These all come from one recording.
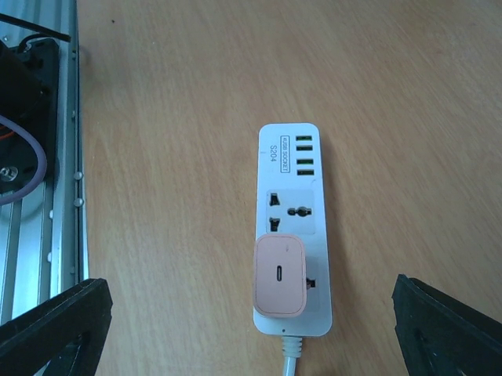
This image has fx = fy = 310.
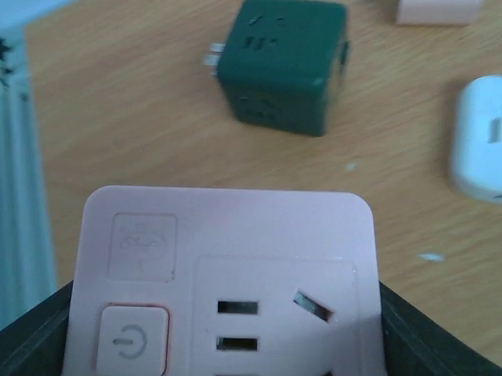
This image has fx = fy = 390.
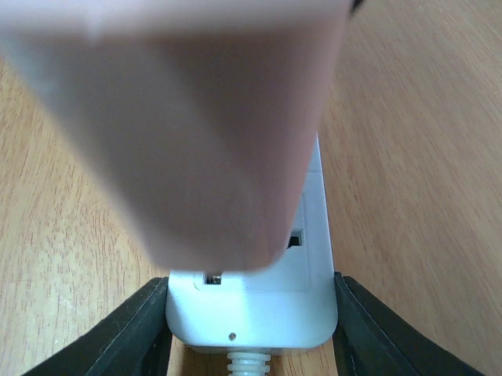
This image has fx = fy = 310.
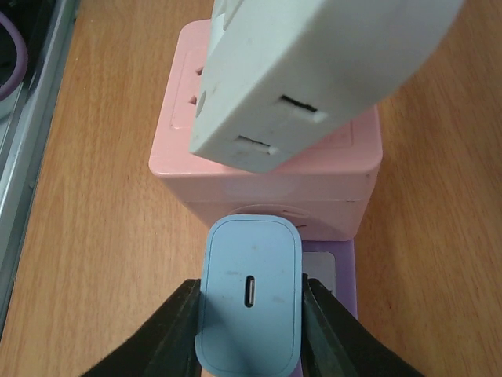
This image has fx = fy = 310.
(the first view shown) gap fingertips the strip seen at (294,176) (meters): 0.147
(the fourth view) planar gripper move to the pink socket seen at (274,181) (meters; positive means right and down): (0.006, -0.039)
